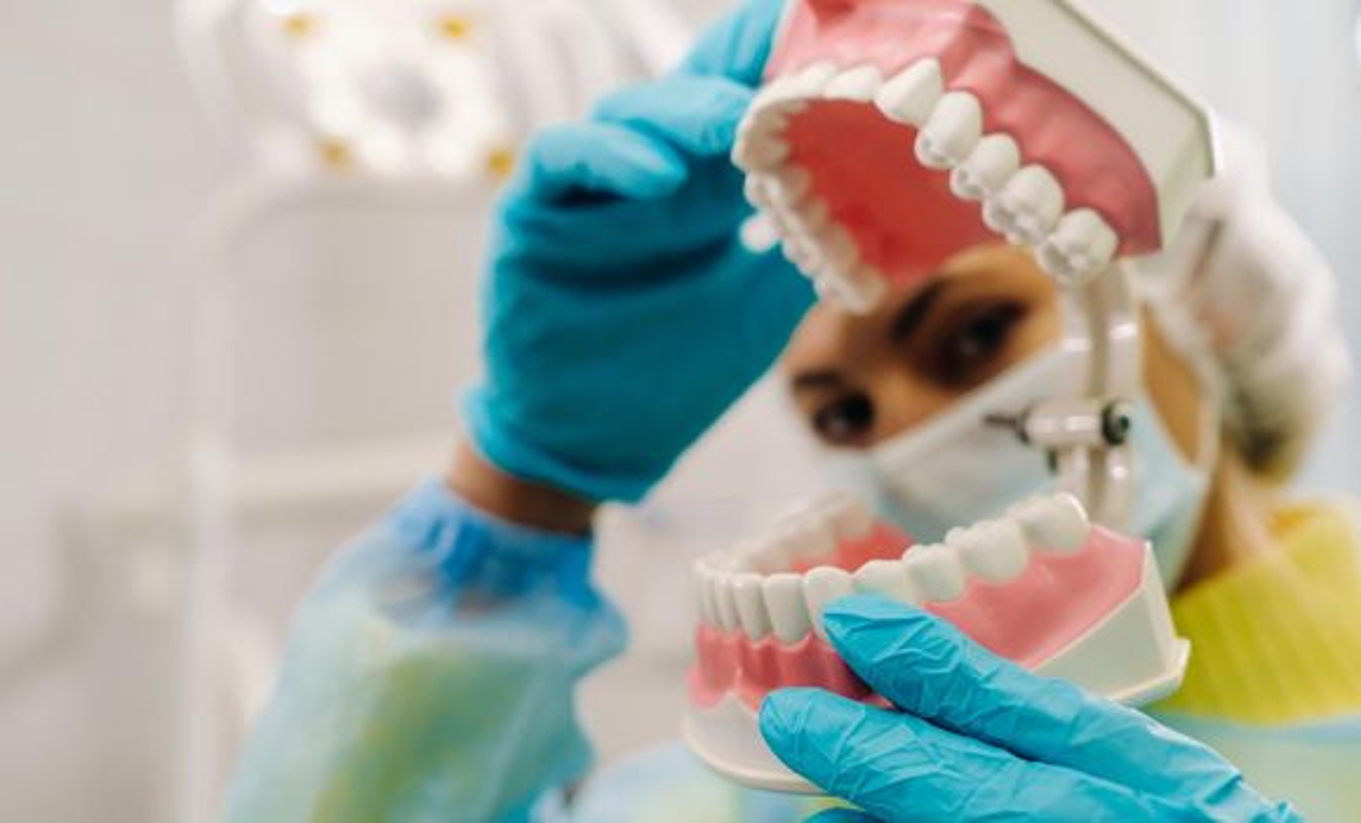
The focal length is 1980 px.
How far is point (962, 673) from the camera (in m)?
0.451
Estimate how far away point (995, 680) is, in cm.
45.0
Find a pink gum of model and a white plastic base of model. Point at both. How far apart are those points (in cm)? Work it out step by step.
Pink gum of model: at (976, 612), depth ~ 46.1 cm
White plastic base of model: at (1087, 661), depth ~ 45.4 cm
Gap across the image ~ 2.6 cm
Depth gap = 46.1 - 45.4 = 0.7 cm
Straight-line distance = sqrt(gap across the image**2 + depth gap**2) = sqrt(2.6**2 + 0.7**2) = 2.7 cm
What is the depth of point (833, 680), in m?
0.475
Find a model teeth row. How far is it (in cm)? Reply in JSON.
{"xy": [896, 579], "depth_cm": 46.2}
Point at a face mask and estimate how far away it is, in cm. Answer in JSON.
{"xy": [1014, 469], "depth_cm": 66.6}
